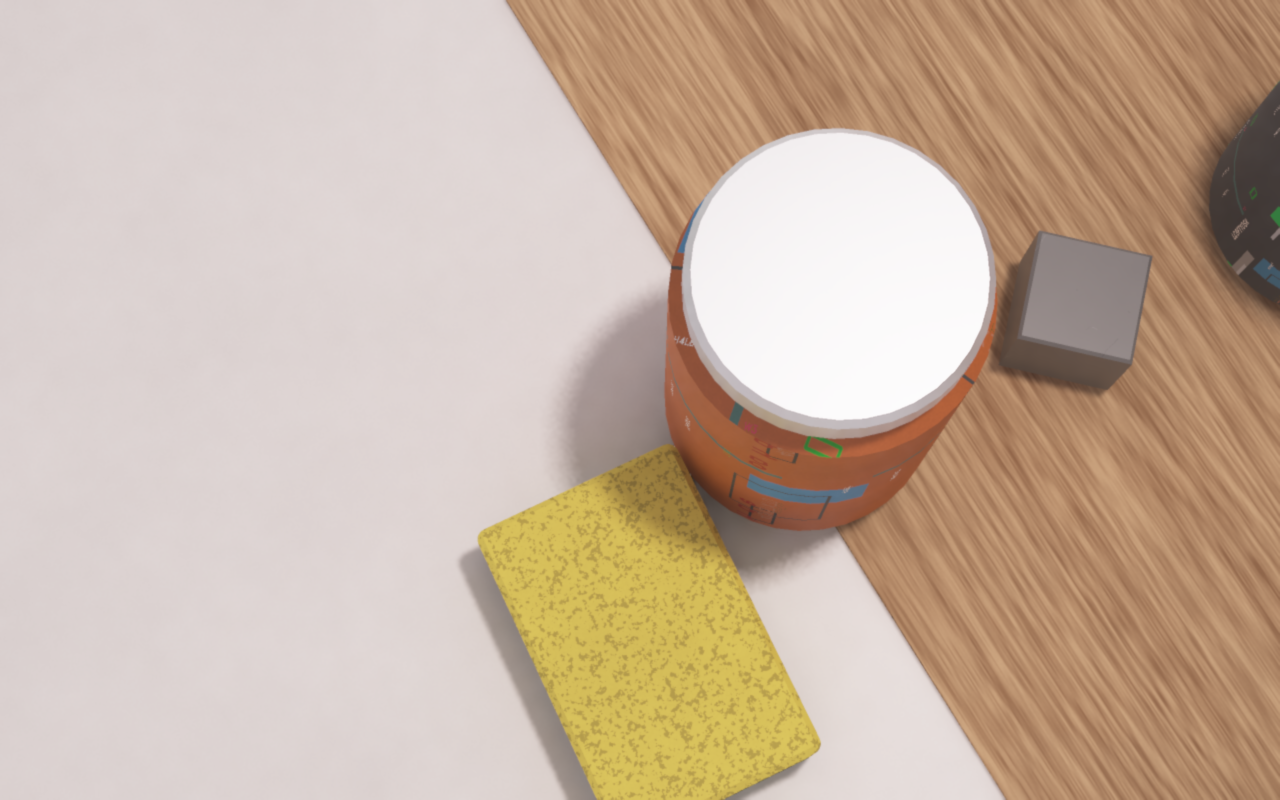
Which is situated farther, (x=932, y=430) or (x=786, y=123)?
(x=786, y=123)

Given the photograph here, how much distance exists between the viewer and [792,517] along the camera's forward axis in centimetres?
59.5

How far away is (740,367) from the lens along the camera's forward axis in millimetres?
492

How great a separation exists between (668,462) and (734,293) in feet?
0.376

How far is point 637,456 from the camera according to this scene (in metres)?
0.630

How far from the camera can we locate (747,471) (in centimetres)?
55.2

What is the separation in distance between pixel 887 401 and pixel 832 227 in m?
0.046

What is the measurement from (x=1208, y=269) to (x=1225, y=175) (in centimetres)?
3.3

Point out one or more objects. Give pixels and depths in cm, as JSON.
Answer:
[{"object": "block", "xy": [1075, 310], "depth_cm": 60.2}]

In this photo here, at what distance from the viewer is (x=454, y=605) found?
62.0 cm

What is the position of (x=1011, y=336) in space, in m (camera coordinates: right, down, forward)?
(0.113, -0.019, 0.616)

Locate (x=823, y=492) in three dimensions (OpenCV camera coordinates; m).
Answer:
(0.050, 0.025, 0.554)

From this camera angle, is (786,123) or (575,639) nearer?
(575,639)

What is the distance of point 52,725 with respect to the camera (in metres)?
0.612

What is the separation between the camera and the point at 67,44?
26.06 inches

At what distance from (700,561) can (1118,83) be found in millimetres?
212

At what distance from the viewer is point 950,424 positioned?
0.629 metres

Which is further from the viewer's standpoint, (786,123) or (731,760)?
(786,123)
